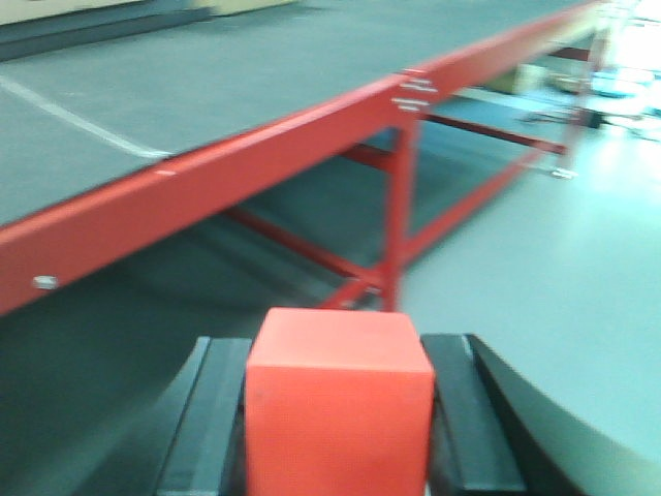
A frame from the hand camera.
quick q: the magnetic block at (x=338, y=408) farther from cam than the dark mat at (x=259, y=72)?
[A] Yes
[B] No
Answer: [B]
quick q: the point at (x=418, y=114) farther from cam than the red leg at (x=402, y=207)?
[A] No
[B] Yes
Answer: [A]
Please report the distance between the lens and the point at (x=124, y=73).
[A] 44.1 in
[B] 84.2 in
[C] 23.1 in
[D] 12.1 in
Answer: [A]
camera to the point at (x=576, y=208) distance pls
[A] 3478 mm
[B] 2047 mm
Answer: [B]
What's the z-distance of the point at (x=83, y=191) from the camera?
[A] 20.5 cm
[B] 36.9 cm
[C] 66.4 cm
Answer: [C]
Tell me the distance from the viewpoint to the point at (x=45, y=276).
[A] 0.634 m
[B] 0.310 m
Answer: [A]
